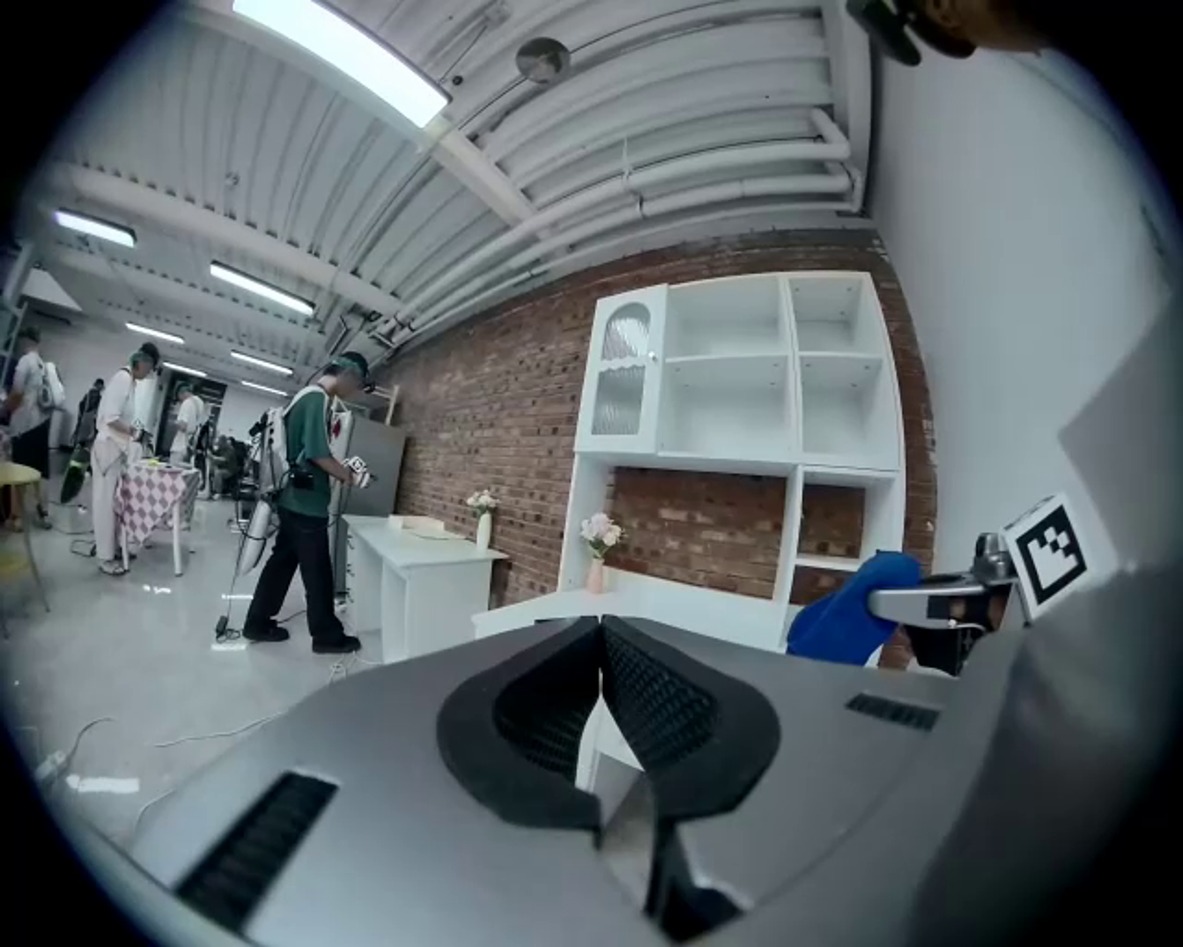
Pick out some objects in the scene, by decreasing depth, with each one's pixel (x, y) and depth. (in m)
gray refrigerator: [379, 444], 2.048 m
white desk: [422, 592], 1.053 m
pink flower vase: [596, 576], 1.002 m
white shelf cabinet: [623, 374], 0.931 m
white desk: [742, 620], 0.822 m

